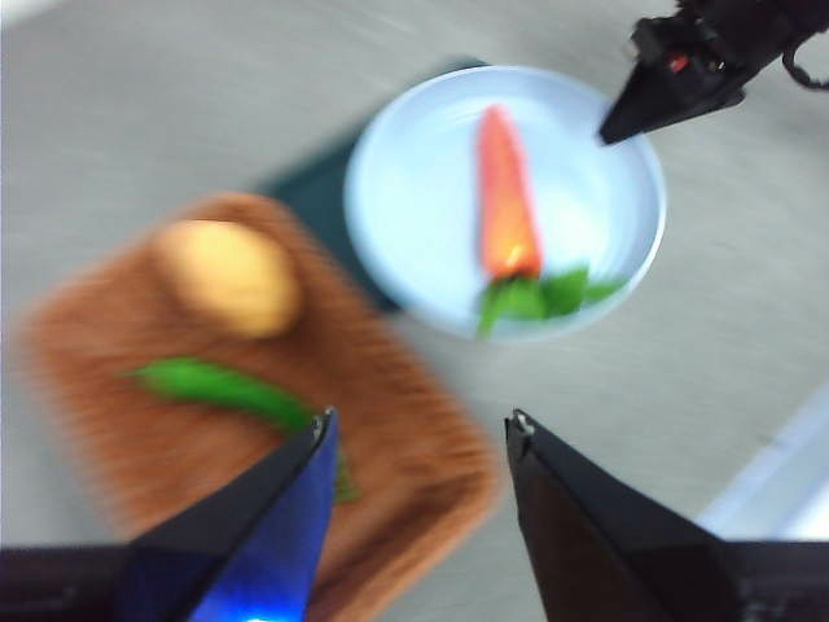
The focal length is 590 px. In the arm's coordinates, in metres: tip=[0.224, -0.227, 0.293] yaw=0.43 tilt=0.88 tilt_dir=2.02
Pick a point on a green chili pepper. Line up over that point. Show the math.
Green chili pepper: pixel (185, 379)
Where the gripper would land: (433, 561)
Error right in the picture ≈ -0.167 m
Error up in the picture ≈ 0.117 m
Picture right, in the arm's axes = (cos(yaw), sin(yaw)) = (cos(0.43), sin(0.43)) = (0.909, 0.417)
Picture up, in the arm's axes = (-sin(yaw), cos(yaw)) = (-0.417, 0.909)
Move = error right × picture right + error up × picture up = -0.167 × (0.909, 0.417) + 0.117 × (-0.417, 0.909) = (-0.201, 0.037) m
Goal = tip + move = (0.224, -0.227) + (-0.201, 0.037) = (0.023, -0.190) m
Distance to move = √((-0.201)² + 0.037²) = 0.204 m
Lined up before the move (within 0.02 m)? 0.204 ≥ 0.02, so no
